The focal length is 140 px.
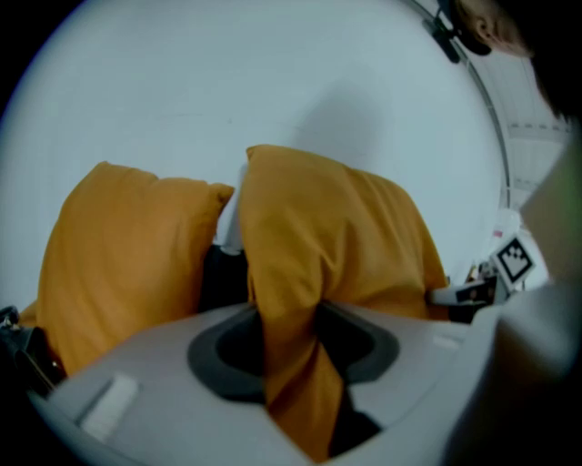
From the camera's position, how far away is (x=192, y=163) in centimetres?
23.1

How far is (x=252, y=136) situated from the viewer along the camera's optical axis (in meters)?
0.244

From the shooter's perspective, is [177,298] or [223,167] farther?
[223,167]

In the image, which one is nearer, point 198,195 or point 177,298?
point 177,298

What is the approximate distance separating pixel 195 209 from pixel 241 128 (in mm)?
195

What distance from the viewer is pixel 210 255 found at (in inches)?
9.75

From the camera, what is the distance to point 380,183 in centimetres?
17.9

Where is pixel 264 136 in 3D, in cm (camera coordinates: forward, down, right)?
(24.9, -20.2, -5.7)

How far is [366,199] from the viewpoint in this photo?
0.514 ft

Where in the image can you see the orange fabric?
(292, 364)

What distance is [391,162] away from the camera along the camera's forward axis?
306mm

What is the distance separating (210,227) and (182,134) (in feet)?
0.759

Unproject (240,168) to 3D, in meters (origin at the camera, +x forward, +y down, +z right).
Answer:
(0.256, -0.133, -0.105)

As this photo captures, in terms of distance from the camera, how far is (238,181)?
0.261 meters

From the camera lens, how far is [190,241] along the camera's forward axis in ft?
0.548

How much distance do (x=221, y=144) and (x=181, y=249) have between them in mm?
223

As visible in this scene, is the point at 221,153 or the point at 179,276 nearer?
the point at 179,276

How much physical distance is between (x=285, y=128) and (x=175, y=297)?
353 mm
